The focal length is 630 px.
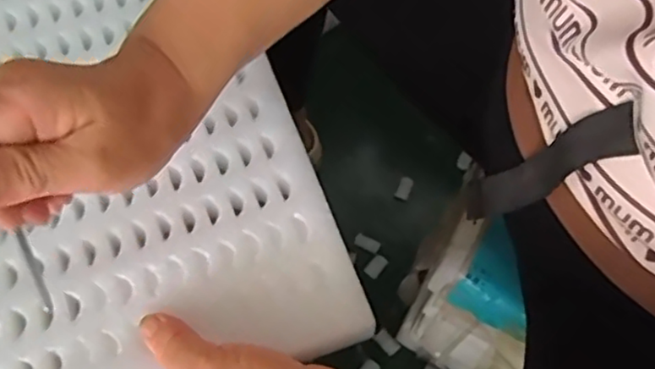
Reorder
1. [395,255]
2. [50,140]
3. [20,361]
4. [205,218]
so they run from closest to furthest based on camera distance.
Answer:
[50,140]
[20,361]
[205,218]
[395,255]

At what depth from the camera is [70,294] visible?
0.34m

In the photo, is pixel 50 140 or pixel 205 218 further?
pixel 205 218

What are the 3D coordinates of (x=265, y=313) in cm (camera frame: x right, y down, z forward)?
(-3.4, 7.1, 33.9)

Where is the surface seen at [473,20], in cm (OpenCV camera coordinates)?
(15.8, -17.6, 71.4)

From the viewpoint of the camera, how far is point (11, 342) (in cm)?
32.9

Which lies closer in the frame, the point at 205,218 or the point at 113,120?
the point at 113,120

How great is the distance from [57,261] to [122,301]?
0.05m

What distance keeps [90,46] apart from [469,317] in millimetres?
355

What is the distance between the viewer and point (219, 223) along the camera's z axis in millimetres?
366

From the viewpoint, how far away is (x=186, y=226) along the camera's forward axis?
367 mm

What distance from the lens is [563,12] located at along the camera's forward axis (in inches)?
10.84

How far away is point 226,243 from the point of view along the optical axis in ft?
1.18

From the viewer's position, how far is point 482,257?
1.643ft

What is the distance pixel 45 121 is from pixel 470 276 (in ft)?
1.16

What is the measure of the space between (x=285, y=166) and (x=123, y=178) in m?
0.13

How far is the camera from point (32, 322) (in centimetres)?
33.5

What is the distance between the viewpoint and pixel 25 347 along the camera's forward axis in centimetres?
32.8

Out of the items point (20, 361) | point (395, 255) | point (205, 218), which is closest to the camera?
point (20, 361)

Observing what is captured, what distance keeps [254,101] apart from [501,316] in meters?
0.27

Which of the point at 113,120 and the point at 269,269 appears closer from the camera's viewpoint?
the point at 113,120

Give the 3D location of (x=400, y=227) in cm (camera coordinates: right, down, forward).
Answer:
(8.6, 5.3, 75.5)

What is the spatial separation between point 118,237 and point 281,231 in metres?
0.10
